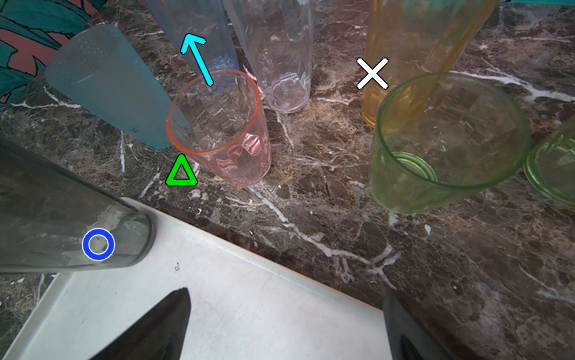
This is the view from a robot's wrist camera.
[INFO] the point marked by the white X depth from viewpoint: 18.9 cm
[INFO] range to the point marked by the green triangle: 26.7 cm
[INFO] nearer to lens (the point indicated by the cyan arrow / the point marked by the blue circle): the point marked by the blue circle
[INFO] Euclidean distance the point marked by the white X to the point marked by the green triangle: 24.5 cm
